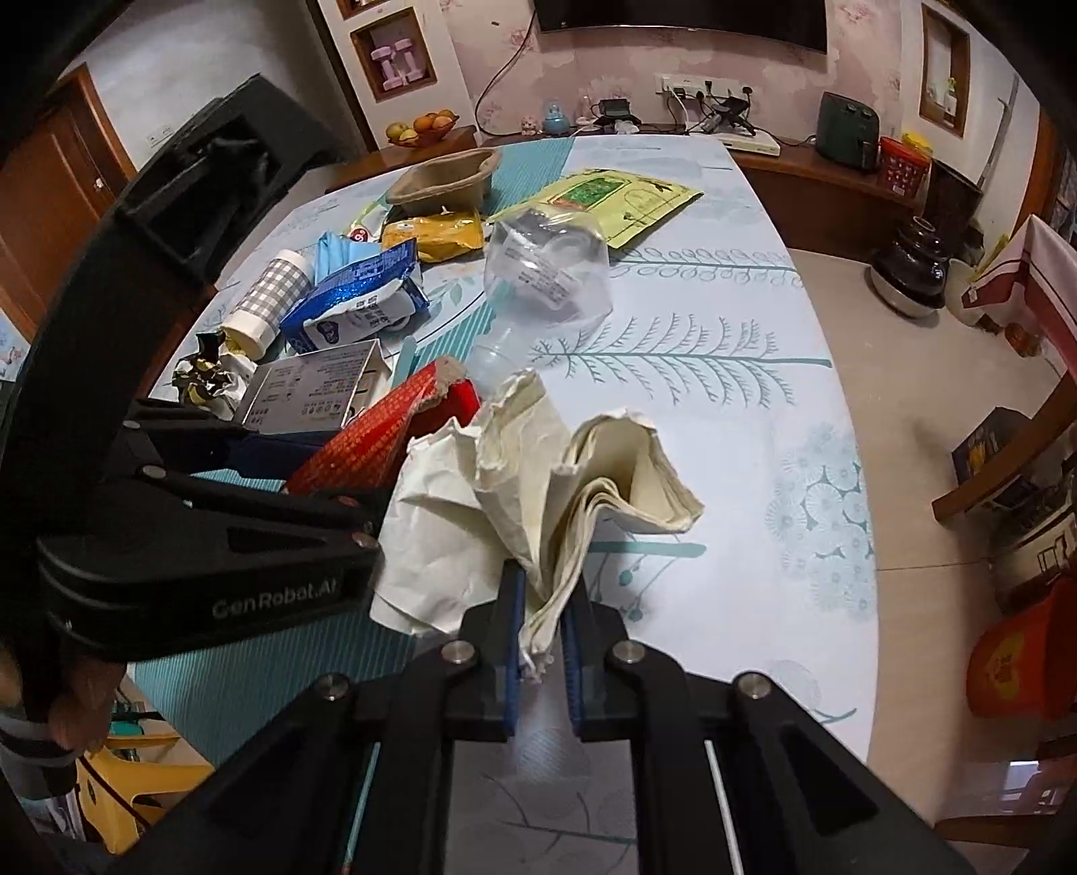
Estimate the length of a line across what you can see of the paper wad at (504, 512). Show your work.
Real span ~ 5.6 cm
Endpoints: (430, 435), (573, 585)
Span in the image = sqrt((573 - 430)**2 + (585 - 435)**2) = 207 px
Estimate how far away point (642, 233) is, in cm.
25.2
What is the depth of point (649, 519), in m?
0.11
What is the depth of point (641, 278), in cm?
22.6
